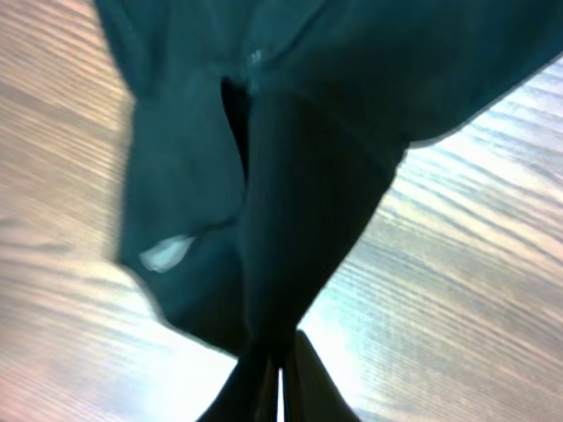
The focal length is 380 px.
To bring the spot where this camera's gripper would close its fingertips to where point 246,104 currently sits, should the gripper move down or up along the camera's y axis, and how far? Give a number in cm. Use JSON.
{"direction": "up", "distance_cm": 9.5}

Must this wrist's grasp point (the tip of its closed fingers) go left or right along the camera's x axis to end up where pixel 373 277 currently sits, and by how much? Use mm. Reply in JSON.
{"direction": "right", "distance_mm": 56}

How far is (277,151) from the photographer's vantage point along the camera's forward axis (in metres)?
0.209

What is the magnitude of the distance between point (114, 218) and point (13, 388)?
7.55 inches

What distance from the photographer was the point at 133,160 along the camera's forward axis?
239 mm

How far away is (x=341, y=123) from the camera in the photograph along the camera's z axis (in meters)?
0.211

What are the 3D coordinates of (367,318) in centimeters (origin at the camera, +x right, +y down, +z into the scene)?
(5.4, 6.7, 23.7)

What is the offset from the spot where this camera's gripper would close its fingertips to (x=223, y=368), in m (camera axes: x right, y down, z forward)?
(-0.040, 0.077, 0.173)

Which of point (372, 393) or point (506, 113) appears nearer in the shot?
point (506, 113)

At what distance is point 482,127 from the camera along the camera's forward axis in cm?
19.8

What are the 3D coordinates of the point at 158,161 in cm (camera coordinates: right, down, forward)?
(-7.6, -3.1, 23.5)

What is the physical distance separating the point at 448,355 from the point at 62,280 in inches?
10.59

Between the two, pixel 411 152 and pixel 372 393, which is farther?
pixel 372 393

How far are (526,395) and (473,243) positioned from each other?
0.338 ft

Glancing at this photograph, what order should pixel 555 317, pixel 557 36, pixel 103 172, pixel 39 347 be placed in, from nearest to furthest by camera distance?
pixel 557 36, pixel 555 317, pixel 103 172, pixel 39 347

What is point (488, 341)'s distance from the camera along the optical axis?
22.6 centimetres

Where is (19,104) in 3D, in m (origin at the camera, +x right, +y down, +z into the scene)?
(-0.173, -0.070, 0.247)

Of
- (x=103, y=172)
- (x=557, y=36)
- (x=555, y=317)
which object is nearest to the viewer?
(x=557, y=36)

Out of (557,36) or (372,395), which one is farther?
(372,395)

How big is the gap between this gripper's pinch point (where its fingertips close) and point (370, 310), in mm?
153

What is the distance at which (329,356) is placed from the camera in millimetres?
249

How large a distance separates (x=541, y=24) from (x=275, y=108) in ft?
0.447

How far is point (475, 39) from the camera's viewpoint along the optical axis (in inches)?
7.39

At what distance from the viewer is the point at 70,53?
0.232 metres

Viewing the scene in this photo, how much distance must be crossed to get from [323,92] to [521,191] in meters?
0.119

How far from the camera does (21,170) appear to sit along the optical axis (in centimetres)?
26.0

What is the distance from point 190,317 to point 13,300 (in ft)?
0.486
